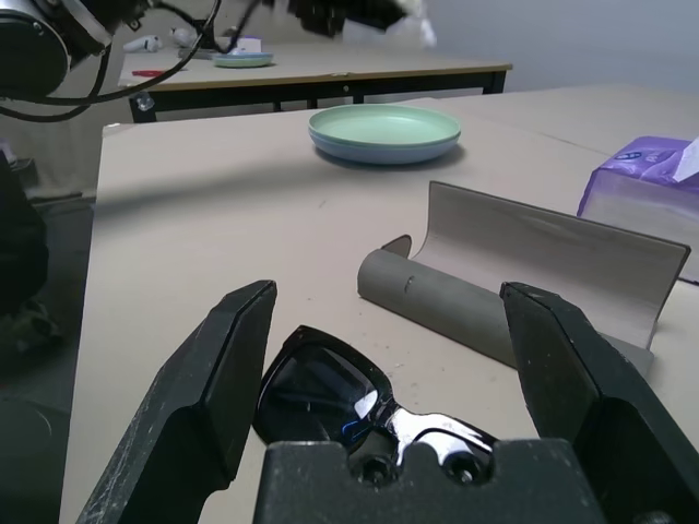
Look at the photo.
Prompt: Check which of the spot at x=174, y=296 and the spot at x=509, y=307 is farther from the camera.
A: the spot at x=174, y=296 B: the spot at x=509, y=307
Response: A

Prompt: Checking: how far is the spot at x=87, y=191 from my camera right now?
A: 24.7 inches B: 87.1 inches C: 46.3 inches
Response: B

Prompt: How far does the camera sit from the spot at x=265, y=432?
A: 1.5 inches B: 2.5 inches C: 4.1 inches D: 6.8 inches
Response: D

Prompt: I'd like the distance from the camera to the spot at x=170, y=206.
A: 14.5 inches B: 21.7 inches C: 32.2 inches D: 48.0 inches
Response: A

Prompt: Find the distance between the spot at x=324, y=302 and the camera.
A: 10.1 inches B: 18.0 inches
Response: A

Prompt: How distant is the spot at x=174, y=296 from the spot at x=265, y=432?
A: 8.0 inches B: 4.7 inches C: 2.8 inches D: 1.7 inches
Response: B

